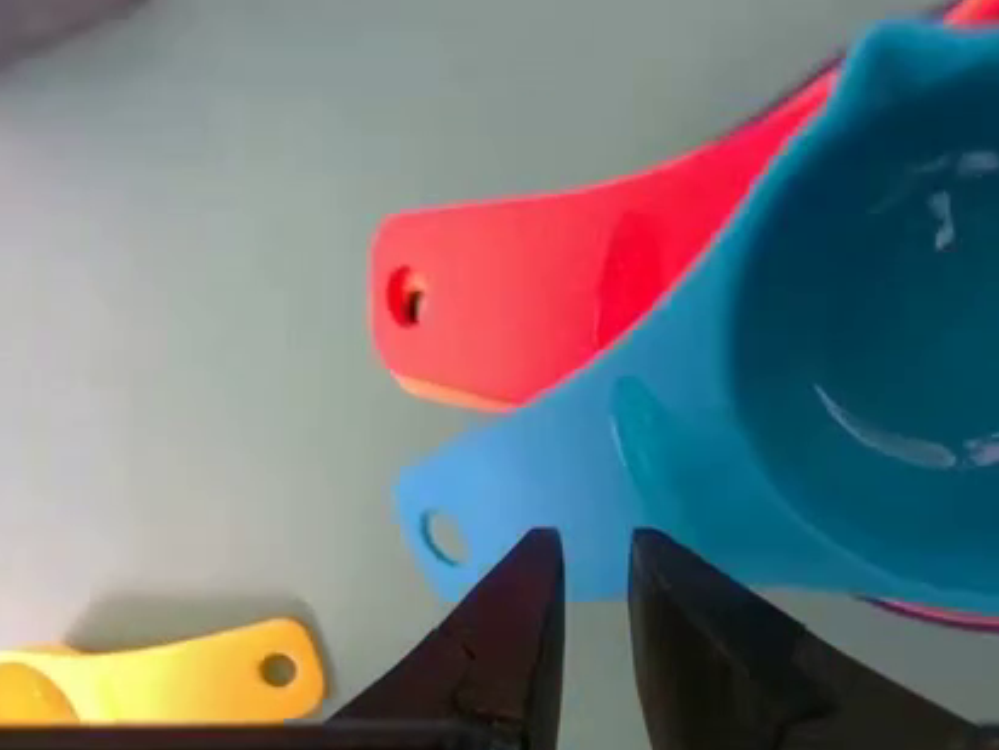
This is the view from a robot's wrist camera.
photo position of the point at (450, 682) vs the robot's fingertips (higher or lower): lower
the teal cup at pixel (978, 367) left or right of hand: right
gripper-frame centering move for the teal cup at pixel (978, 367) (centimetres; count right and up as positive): (5.8, 2.3)
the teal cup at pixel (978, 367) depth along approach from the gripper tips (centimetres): 1.7
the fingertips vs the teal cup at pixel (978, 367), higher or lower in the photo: lower
